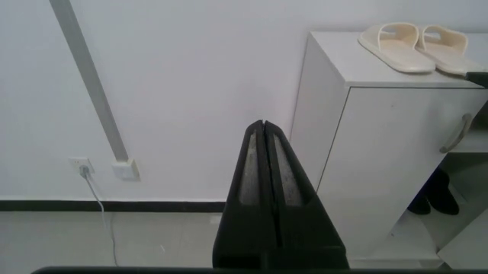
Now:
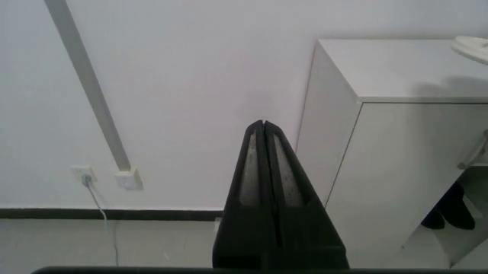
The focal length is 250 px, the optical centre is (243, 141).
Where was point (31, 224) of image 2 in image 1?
[28, 217]
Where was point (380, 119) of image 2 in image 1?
[367, 103]
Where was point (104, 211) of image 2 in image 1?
[101, 203]
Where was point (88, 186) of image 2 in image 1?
[86, 177]
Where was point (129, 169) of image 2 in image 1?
[126, 160]
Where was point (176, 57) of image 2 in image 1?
[174, 49]
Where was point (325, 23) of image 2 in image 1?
[316, 16]
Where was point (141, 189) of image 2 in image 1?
[138, 179]
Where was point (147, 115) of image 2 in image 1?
[145, 106]
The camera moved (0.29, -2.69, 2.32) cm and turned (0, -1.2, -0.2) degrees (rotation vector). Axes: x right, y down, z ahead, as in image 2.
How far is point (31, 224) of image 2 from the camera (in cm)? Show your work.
In image 1: (28, 217)
Lens distortion: small
With the camera's turn undone = (28, 217) rotated by (0, 1.2, 0.2) degrees = (37, 215)
Shift in y = 215 − 224 = -9 px, too small to triangulate
Depth ≈ 90.2 cm
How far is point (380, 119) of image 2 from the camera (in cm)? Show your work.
In image 1: (367, 103)
Lens distortion: small
With the camera's turn undone = (367, 103) rotated by (0, 1.2, 0.2) degrees = (374, 103)
Shift in y = 103 − 119 = -16 px
Pixels from centre = 103 − 141 = -38 px
Depth = (focal length × move down − pixels from centre × move ahead) ÷ shift = (250 × (-2.69) − (-38) × 2.32) ÷ (-16) = (-672.5 − (-88.16)) ÷ (-16) = -584.34 ÷ (-16) = 36.5 cm
